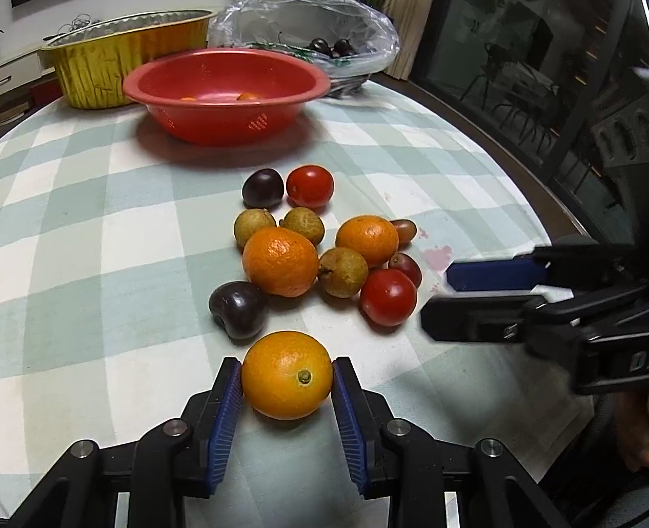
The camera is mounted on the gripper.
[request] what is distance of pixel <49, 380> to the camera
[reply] 105 millimetres.
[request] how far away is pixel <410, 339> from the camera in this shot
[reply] 175 millimetres.
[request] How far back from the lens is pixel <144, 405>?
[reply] 116 millimetres.
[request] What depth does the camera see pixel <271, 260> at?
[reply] 148 millimetres.
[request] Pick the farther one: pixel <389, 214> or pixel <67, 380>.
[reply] Pixel <389, 214>.
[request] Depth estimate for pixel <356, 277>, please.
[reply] 165 millimetres.
